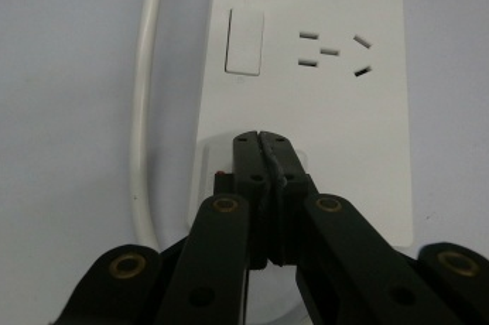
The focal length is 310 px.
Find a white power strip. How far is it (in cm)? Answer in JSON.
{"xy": [304, 72], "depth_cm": 12.4}
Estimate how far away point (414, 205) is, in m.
0.142
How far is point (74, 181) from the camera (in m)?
0.130
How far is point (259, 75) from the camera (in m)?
0.122
